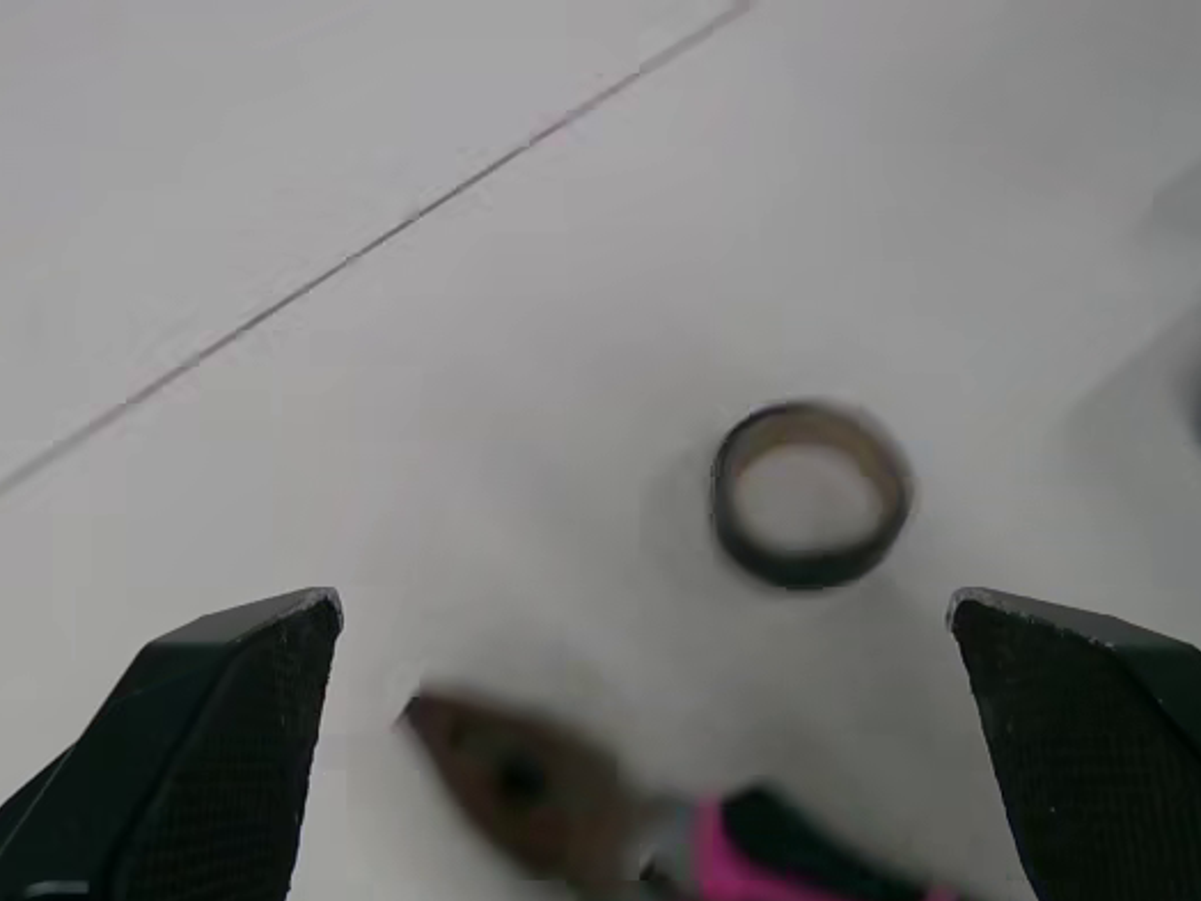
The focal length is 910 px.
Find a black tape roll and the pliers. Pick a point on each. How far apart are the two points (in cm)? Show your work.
Black tape roll: at (798, 422), depth ≈ 20.1 cm
Pliers: at (654, 865), depth ≈ 15.0 cm
Gap across the image ≈ 8.8 cm
Depth gap = 20.1 - 15.0 = 5.1 cm
Distance = √(gap across the image² + depth gap²) = √(8.8² + 5.1²) = 10.2 cm
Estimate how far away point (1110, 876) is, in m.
0.073
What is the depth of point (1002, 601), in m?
0.098
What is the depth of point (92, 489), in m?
0.214
